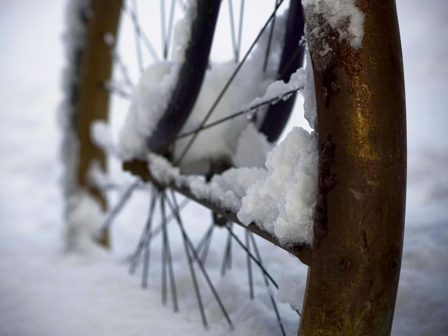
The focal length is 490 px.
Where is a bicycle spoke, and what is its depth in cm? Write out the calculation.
Position in the image: (196, 256)
Endpoints: (167, 197), (231, 328)
Apparent size = √((231 − 167)² + (328 − 197)²) = 146 px
Physical size ≈ 16.0 cm
Distance = focal length × physical size / apparent size = 490 × 16.0 / 146 = 53.7 cm
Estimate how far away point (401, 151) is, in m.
0.31
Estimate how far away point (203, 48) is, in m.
0.44
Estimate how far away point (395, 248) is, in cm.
31.6
